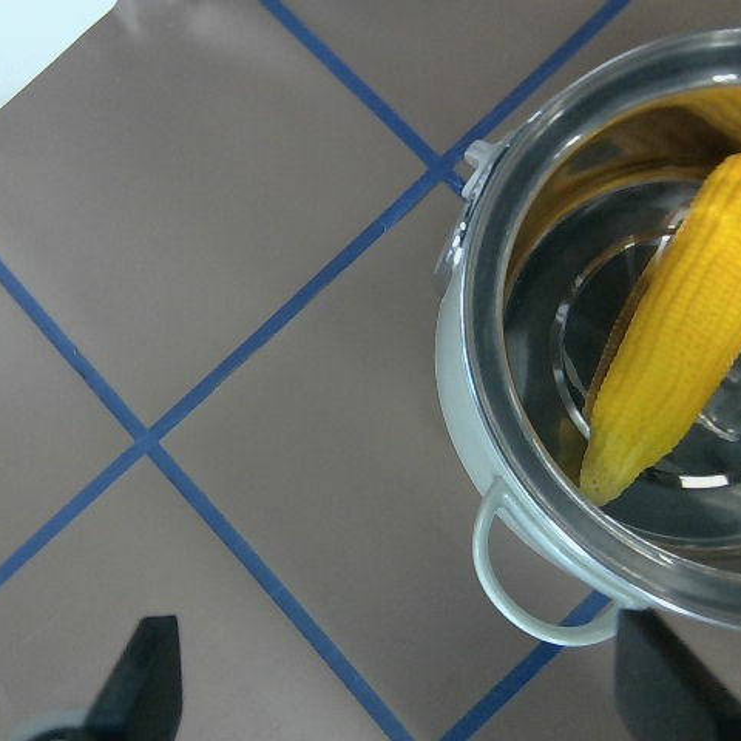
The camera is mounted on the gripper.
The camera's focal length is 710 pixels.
1. Teleop check — nudging the hand 6.9cm forward, would it still be short of the corn seen at (721, 270)? (yes/no)
yes
2. Say the move that gets the fingers lined up with the corn seen at (721, 270). Roughly is fine. Reply in plain English.
The alignment correction needed for the corn seen at (721, 270) in the end effector's frame is 16cm right and 9cm up.
